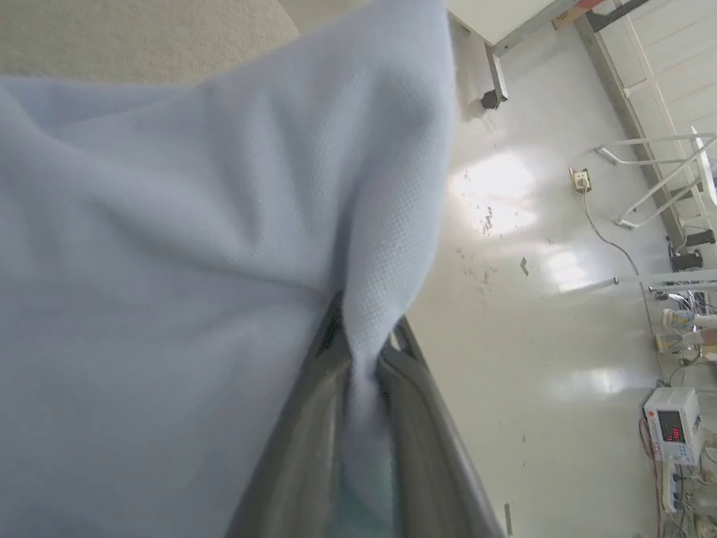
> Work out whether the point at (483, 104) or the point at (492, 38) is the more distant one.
Farther: the point at (483, 104)
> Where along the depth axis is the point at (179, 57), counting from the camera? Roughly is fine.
Close to 8 inches.
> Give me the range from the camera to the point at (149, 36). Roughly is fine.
Depth: 7 inches.
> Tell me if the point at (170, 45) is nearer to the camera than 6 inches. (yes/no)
No
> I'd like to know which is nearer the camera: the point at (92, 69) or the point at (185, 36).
The point at (92, 69), it seems.
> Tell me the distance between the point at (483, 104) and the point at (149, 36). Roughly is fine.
About 54 inches.
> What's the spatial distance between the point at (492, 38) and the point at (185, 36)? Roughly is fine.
It comes to 47 inches.
